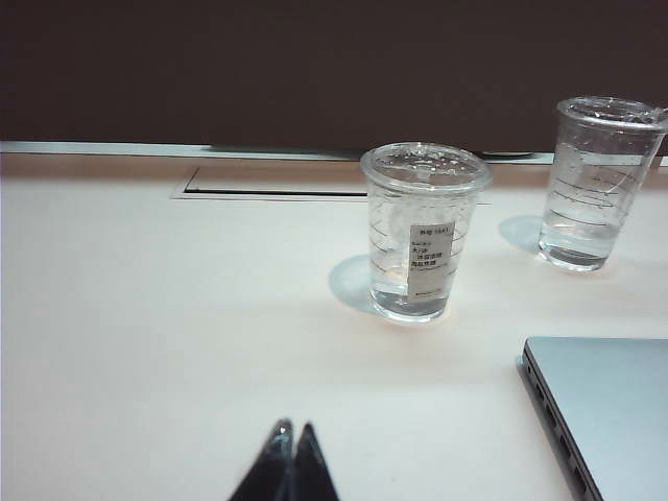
[request] Compute the lateral displacement of the cup @ (x=423, y=235) from the center of the fingertips. [cm] Roughly is fine. Spell it out.
[reply] Right by six centimetres.
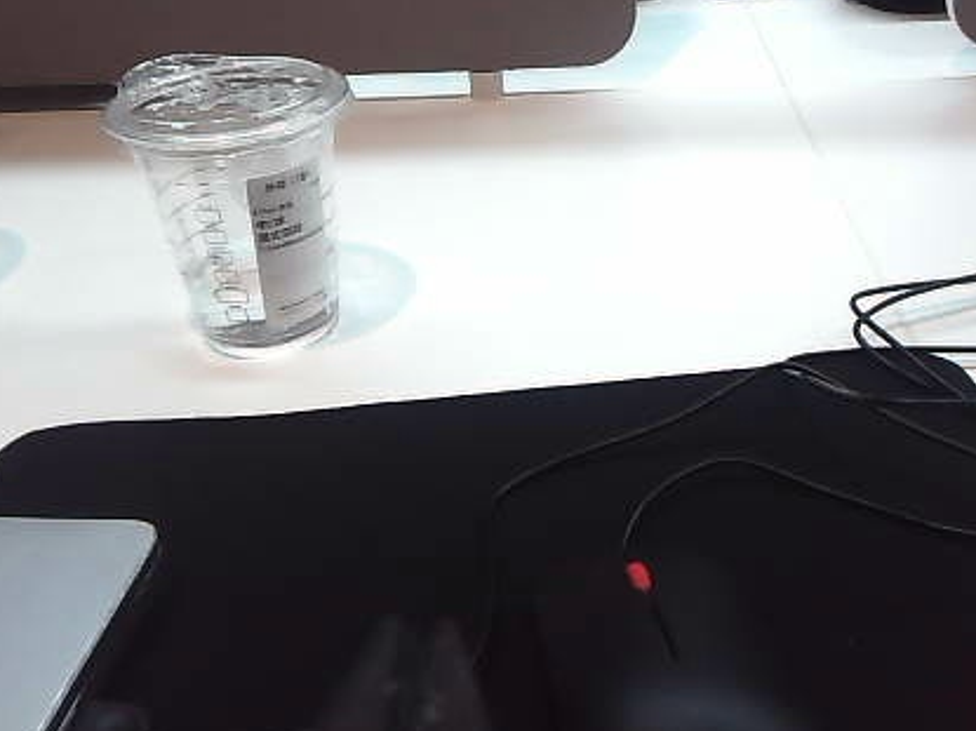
[request] Compute the lateral displacement of the mouse @ (x=676, y=706) from the center of the fingertips. [cm] Roughly is fine. Spell it out.
[reply] Right by four centimetres.
